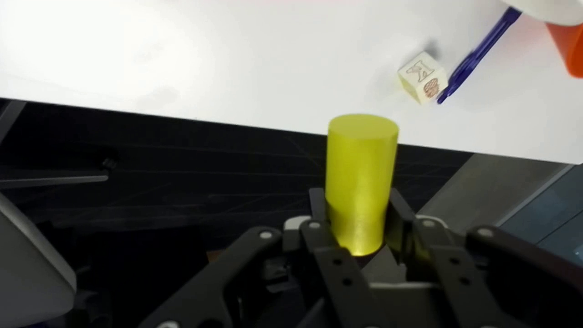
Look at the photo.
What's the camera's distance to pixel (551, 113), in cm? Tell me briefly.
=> The z-distance from the camera to pixel (551, 113) is 52.1 centimeters.
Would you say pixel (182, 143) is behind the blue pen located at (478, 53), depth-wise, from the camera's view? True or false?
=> true
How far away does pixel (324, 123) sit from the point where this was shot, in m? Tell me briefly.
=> The z-distance from the camera to pixel (324, 123) is 0.338 meters.
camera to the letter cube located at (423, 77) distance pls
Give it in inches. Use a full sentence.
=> The estimated depth of the letter cube located at (423, 77) from the camera is 12.2 inches.
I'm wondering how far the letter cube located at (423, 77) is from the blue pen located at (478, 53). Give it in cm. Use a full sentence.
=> Measured point to point, the blue pen located at (478, 53) and the letter cube located at (423, 77) are 8.0 centimeters apart.
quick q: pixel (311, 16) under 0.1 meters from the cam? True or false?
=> false
